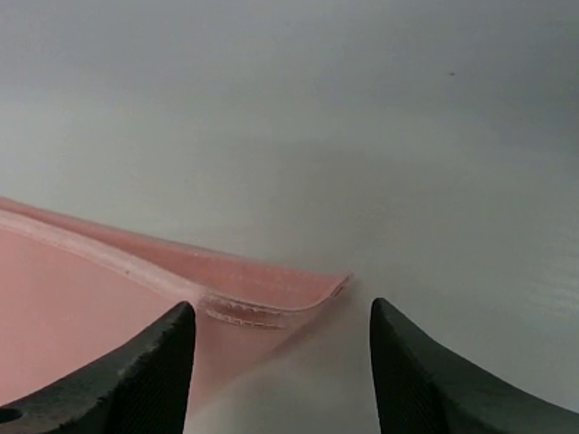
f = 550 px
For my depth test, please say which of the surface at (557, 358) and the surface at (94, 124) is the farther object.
the surface at (94, 124)
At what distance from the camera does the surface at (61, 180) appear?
0.23 meters
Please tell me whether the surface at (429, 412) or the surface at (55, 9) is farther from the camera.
the surface at (55, 9)
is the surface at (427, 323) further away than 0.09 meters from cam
yes
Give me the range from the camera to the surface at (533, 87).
0.15 meters
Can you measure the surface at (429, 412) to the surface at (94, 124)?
0.19 meters
